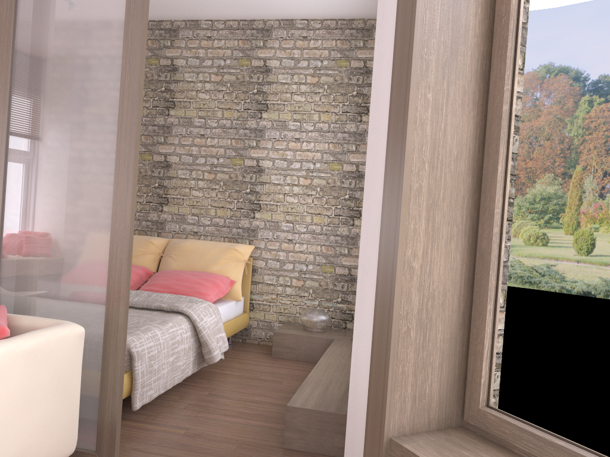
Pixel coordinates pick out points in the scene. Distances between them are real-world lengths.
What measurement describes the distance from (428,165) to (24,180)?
6.32 ft

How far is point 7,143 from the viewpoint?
2.60 m

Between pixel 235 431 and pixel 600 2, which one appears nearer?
pixel 600 2

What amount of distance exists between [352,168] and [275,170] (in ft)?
2.53

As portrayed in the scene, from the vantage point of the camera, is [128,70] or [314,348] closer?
[128,70]

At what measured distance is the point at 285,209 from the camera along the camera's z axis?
522 centimetres

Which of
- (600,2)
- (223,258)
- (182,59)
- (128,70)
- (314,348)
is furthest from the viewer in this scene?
(182,59)

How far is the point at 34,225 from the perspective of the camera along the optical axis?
8.43 feet

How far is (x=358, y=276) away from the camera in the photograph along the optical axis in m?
2.22

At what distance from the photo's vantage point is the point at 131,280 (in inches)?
193

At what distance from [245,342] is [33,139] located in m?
3.24

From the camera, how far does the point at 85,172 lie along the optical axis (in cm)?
251

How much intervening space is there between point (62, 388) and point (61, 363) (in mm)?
108

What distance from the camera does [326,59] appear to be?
16.9 feet

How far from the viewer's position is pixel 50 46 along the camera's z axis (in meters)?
2.55

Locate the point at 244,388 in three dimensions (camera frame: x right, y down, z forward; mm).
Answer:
(-446, 1179, 3895)

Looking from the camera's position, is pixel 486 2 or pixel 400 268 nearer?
pixel 400 268

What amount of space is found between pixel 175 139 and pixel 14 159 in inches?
115

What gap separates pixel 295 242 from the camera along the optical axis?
17.1ft

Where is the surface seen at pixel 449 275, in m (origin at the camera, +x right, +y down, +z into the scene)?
(0.57, 0.18, 2.07)

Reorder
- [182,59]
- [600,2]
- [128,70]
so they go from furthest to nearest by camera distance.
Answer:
[182,59] > [128,70] > [600,2]

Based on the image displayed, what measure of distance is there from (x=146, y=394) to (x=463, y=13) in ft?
8.73

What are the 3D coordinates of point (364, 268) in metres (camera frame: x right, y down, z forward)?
(0.25, 0.16, 2.19)
